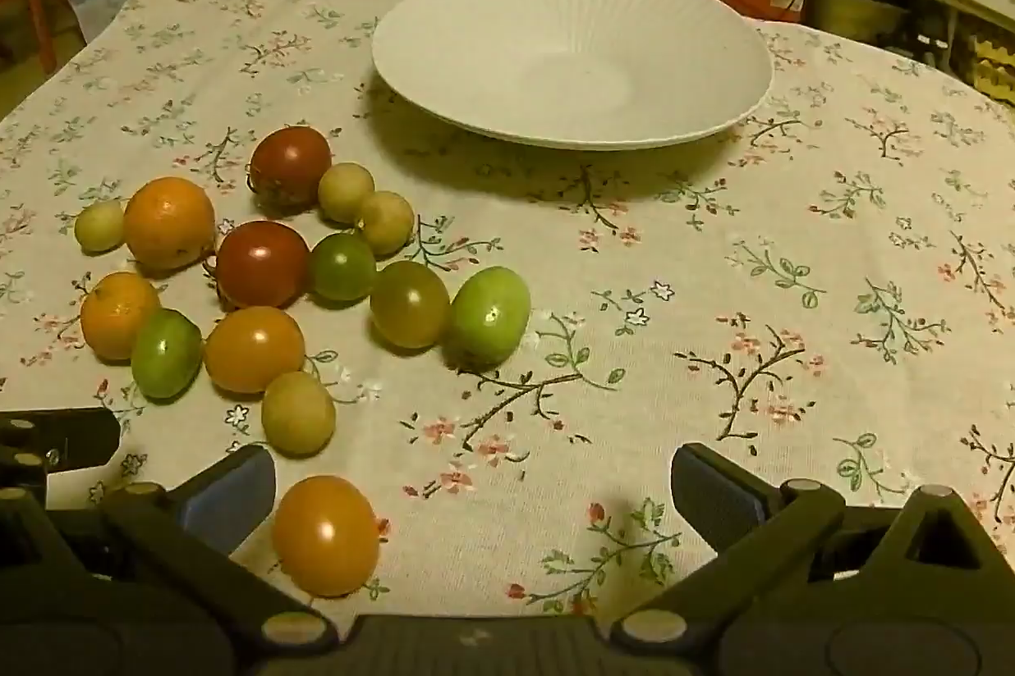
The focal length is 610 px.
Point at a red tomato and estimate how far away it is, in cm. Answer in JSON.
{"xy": [288, 166], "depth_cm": 25.6}
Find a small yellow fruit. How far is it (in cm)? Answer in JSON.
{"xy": [97, 226], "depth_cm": 25.7}
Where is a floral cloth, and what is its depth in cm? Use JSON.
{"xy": [854, 293], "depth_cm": 21.7}
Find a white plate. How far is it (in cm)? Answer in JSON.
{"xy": [585, 56], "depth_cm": 33.6}
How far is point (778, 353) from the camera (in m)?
0.20
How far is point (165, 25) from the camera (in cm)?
43.3
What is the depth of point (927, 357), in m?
0.19
